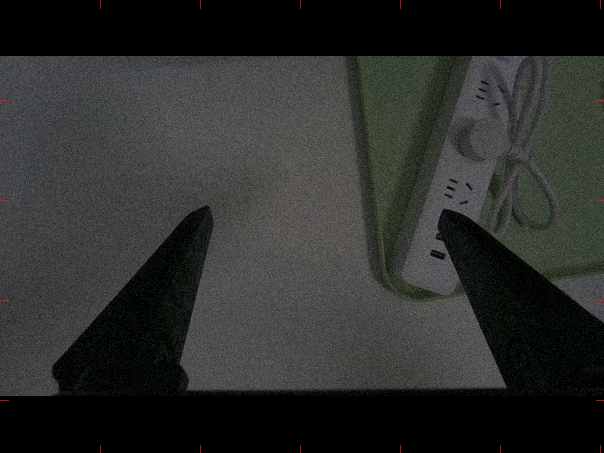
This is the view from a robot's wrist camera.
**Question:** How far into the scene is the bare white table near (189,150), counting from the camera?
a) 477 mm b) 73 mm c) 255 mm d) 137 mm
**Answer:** c)

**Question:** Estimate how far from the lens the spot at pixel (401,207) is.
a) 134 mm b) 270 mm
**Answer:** b)

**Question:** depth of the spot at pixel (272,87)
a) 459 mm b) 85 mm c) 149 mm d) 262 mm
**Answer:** d)

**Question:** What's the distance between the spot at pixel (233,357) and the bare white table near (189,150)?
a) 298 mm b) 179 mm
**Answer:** b)

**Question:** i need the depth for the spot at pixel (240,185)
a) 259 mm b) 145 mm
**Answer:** a)

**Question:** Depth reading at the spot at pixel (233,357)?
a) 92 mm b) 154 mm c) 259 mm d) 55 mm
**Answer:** c)

